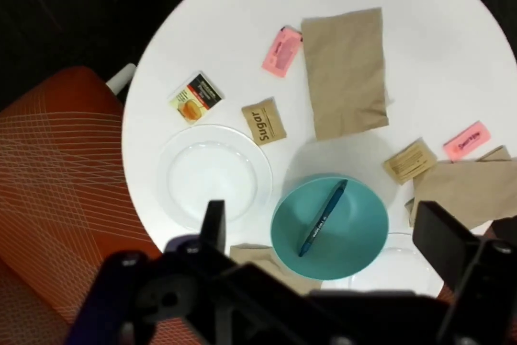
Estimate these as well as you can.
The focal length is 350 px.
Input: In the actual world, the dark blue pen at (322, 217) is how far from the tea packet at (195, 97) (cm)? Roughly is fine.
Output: 26
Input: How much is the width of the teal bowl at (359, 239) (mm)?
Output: 167
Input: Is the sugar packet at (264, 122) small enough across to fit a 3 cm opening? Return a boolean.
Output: False
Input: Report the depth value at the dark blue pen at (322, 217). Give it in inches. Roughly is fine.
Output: 21
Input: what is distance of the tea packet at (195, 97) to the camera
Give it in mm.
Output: 501
